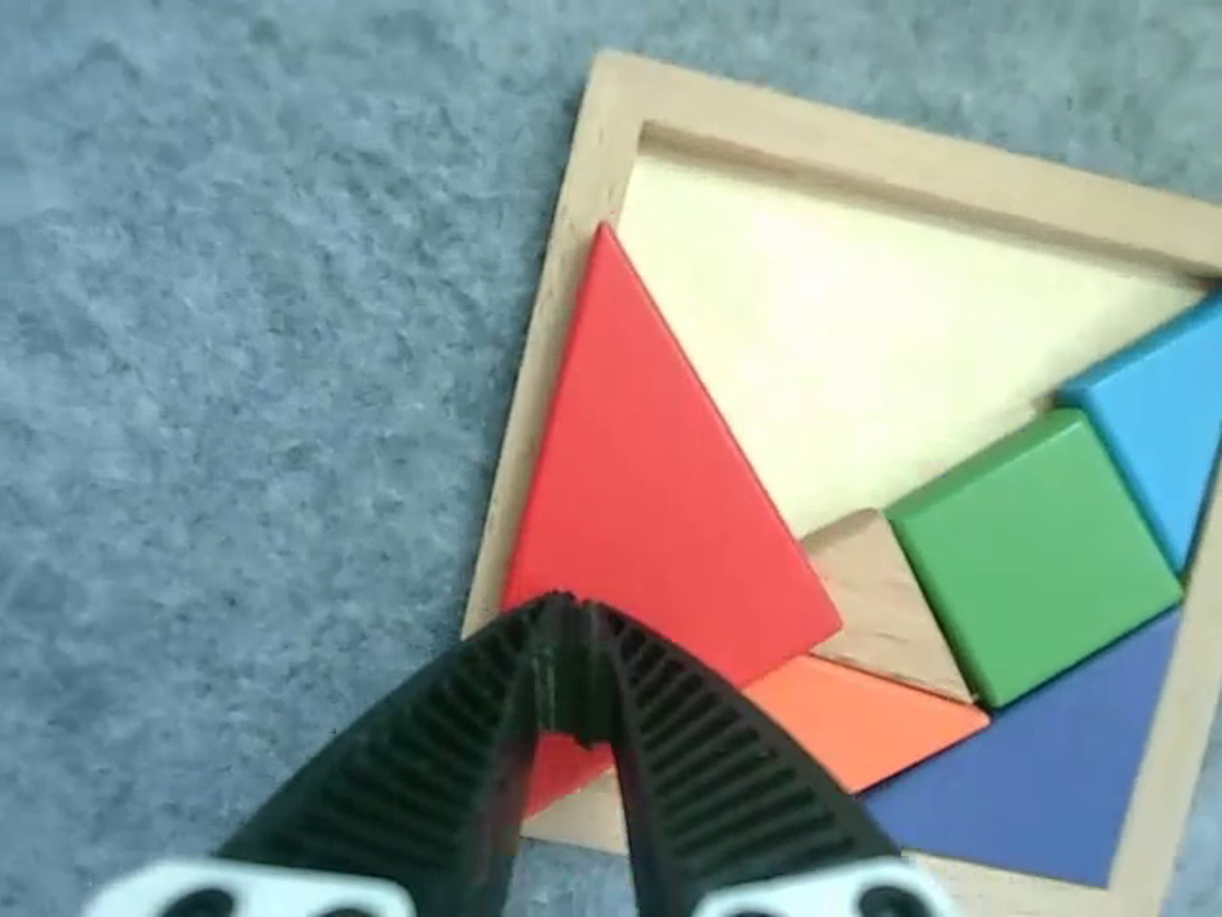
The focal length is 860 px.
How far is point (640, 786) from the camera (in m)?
0.091
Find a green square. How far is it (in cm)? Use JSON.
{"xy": [1032, 556], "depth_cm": 14.0}
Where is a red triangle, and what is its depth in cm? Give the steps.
Position in the image: (640, 459)
Opposite edges: (517, 550), (725, 426)
Size in the image = sqrt((725 - 517)**2 + (550 - 426)**2) = 242 px
Real size ~ 3.7 cm
Distance from the camera = focal length * real size / size in the image = 860 * 3.7 / 242 = 13.1 cm
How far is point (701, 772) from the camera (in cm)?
9.3
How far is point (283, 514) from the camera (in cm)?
14.2
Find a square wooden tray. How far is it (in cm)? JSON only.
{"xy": [862, 161], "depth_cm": 13.7}
